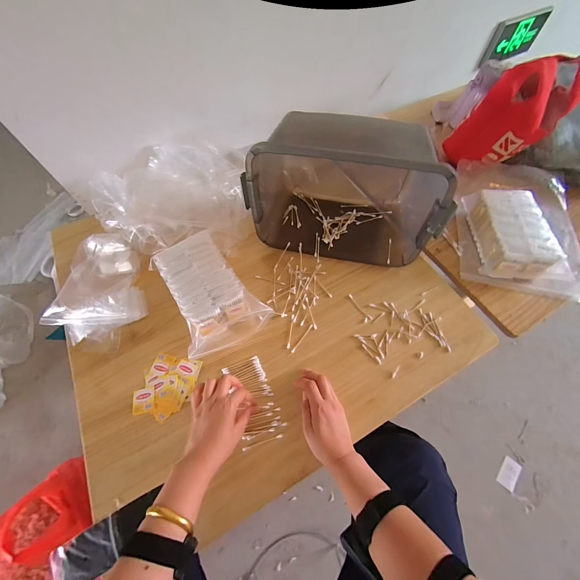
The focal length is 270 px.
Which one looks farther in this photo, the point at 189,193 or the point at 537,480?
the point at 537,480

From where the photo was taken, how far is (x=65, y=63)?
1.713 feet

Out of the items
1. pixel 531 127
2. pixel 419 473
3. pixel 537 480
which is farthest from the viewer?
pixel 537 480

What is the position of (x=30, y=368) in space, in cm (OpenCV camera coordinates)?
(-102.3, 30.6, 107.4)

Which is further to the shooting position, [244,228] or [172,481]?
[244,228]

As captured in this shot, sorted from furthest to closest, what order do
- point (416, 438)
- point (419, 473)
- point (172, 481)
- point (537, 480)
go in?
point (537, 480) → point (416, 438) → point (419, 473) → point (172, 481)

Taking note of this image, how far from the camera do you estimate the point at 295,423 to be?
47.8 centimetres

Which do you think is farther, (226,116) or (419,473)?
(226,116)

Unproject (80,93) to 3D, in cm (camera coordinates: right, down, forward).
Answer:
(-44.6, -42.0, 56.1)

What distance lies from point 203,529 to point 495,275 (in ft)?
2.461

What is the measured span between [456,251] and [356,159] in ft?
1.201

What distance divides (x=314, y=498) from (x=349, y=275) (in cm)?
72.8

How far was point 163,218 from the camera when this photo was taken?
632mm

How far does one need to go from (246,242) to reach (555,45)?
6.063ft

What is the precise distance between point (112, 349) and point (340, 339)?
1.544 ft

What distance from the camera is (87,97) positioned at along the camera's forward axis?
1.875 feet

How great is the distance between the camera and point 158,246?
1.969 feet

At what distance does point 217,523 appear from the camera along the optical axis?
43.6 centimetres

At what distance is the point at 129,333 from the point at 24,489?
79.6cm

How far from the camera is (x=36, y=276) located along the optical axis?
128.3 centimetres

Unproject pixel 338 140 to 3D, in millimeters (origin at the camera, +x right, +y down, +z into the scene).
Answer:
(91, -276, 481)

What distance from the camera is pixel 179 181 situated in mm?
656

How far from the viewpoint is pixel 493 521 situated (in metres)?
0.807
